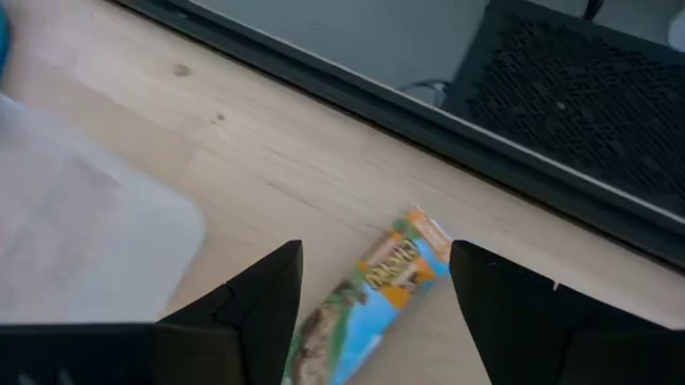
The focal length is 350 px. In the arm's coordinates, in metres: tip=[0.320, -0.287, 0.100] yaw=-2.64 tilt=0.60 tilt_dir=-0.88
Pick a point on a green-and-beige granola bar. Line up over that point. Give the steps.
Green-and-beige granola bar: at (370, 294)
Where the gripper would land: (383, 262)
Gap right in the picture ≈ -0.007 m
Gap up in the picture ≈ -0.017 m
Picture right, in the arm's axes = (cos(yaw), sin(yaw)) = (cos(-2.64), sin(-2.64)) = (-0.877, -0.481)
Picture up, in the arm's axes = (-sin(yaw), cos(yaw)) = (0.481, -0.877)
Move = gap right × picture right + gap up × picture up = -0.007 × (-0.877, -0.481) + (-0.017) × (0.481, -0.877) = (-0.002, 0.018) m
Target = tip + move = (0.320, -0.287) + (-0.002, 0.018) = (0.318, -0.269) m
Distance to move = √((-0.002)² + 0.018²) = 0.018 m
Lined up before moving (within 0.02 m)? 0.018 < 0.02, so yes
